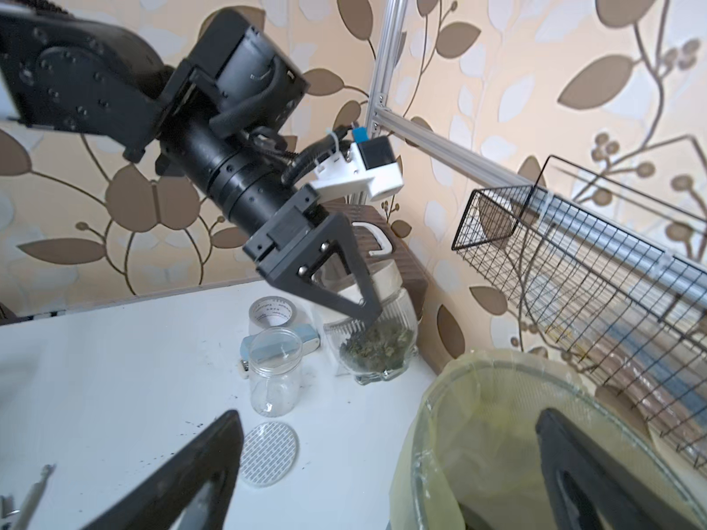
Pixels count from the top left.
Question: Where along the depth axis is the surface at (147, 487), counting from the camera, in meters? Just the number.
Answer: 0.072

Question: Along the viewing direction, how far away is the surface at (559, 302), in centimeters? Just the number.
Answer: 43.0

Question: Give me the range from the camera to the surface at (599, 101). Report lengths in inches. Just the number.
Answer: 14.4

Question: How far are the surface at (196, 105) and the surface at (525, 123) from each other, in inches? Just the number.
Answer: 18.5

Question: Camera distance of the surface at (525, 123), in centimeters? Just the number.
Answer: 45.8

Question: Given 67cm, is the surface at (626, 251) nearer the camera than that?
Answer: Yes.

